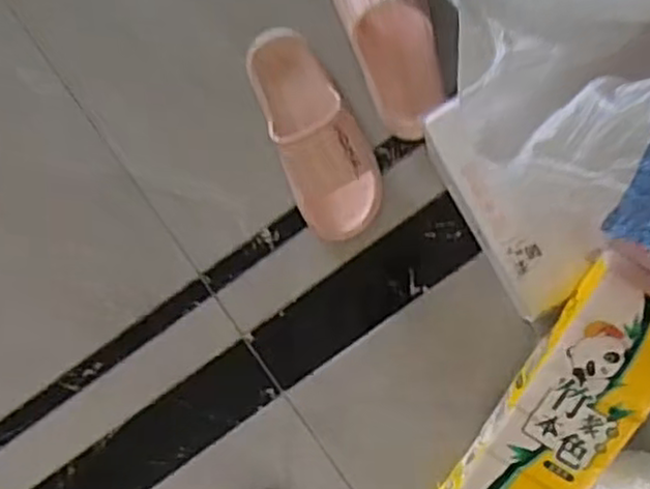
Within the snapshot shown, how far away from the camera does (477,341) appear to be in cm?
90.9

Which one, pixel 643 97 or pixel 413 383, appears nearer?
pixel 643 97

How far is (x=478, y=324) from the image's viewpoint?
0.91 metres

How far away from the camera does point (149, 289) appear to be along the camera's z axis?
0.96 m

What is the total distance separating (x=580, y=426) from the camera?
0.78 meters

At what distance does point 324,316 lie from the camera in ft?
3.08

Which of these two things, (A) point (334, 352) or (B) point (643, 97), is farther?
(A) point (334, 352)

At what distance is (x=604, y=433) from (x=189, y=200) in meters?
0.57

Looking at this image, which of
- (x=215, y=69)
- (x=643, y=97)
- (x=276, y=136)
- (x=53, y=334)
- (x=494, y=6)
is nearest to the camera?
(x=643, y=97)

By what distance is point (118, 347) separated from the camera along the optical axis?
95.5 cm

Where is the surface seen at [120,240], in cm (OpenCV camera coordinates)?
(-26.6, -0.4, 97.6)

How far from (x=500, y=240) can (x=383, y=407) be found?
0.27 metres

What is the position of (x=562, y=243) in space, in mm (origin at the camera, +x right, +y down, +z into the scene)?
(270, 0, 828)

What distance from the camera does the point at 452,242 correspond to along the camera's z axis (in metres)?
0.91

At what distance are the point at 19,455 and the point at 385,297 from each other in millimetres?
515

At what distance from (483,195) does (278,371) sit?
34.0cm

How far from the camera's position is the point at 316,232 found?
920 millimetres

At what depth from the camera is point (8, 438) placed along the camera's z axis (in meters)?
0.97

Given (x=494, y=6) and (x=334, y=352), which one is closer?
(x=494, y=6)

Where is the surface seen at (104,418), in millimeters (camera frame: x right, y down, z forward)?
(-283, 223, 952)

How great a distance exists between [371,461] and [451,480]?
0.11 meters

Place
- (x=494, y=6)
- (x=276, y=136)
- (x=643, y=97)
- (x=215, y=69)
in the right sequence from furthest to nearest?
(x=215, y=69) > (x=276, y=136) > (x=494, y=6) > (x=643, y=97)

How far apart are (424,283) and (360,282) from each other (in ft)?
0.27
